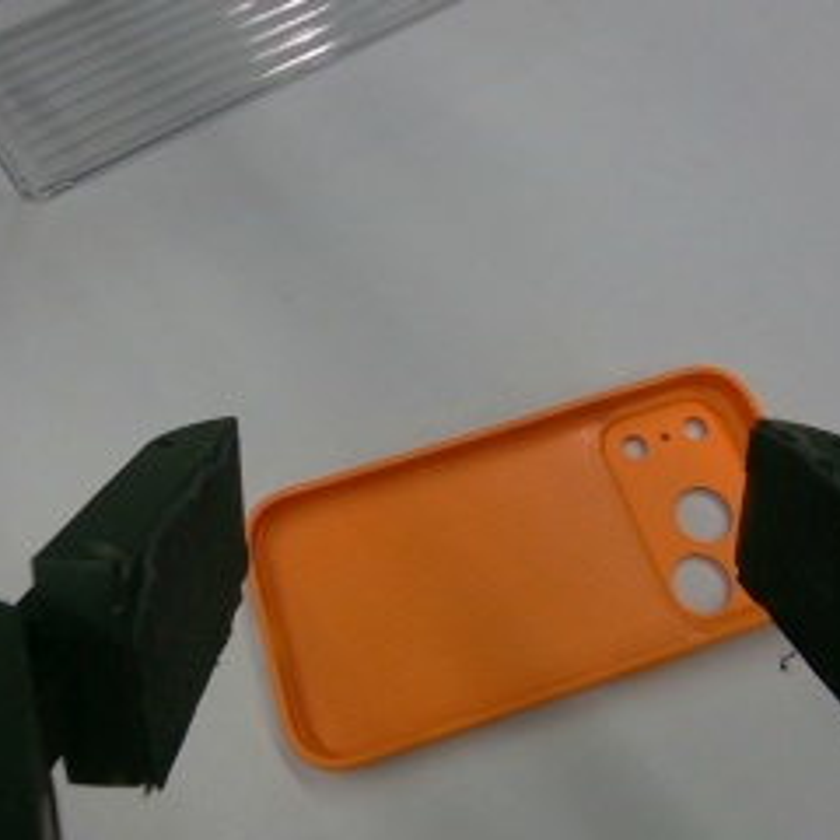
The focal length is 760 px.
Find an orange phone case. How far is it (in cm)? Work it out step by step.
Position in the image: (509, 568)
Opposite edges: (478, 430), (559, 698)
Span in the image = √((559 - 478)² + (698 - 430)²) = 280 px
Real span ≈ 7.6 cm
Depth = focal length × real span / span in the image = 760 × 7.6 / 280 = 20.6 cm
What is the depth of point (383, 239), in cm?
26.4
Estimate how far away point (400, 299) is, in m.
0.25
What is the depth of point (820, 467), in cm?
8.4
